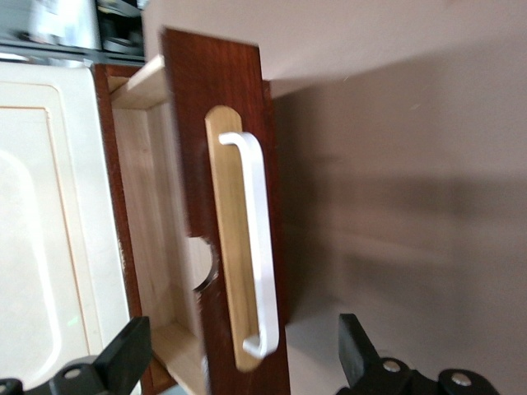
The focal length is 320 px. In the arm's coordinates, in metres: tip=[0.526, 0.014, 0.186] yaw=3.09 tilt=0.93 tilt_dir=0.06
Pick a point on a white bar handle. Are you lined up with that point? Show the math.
White bar handle: at (257, 247)
Spot straight below the gripper: (421, 229)
Error right in the image ≈ -0.040 m
Error up in the image ≈ 0.008 m, after correcting for the viewing angle (in raw pixels, the point is below the landing spot)
Image right, in the arm's axes = (cos(yaw), sin(yaw)) = (cos(3.09), sin(3.09)) = (-0.999, 0.052)
Image up, in the arm's axes = (-sin(yaw), cos(yaw)) = (-0.052, -0.999)
Move = error right * image right + error up * image up = -0.040 * (-0.999, 0.052) + 0.008 * (-0.052, -0.999) = (0.040, -0.010) m
Goal = tip + move = (0.526, 0.014) + (0.040, -0.010) = (0.566, 0.004) m
Length of the move = sqrt(0.040^2 + (-0.010)^2) = 0.041 m
Lined up (within 0.02 m)? 0.041 >= 0.02, so no
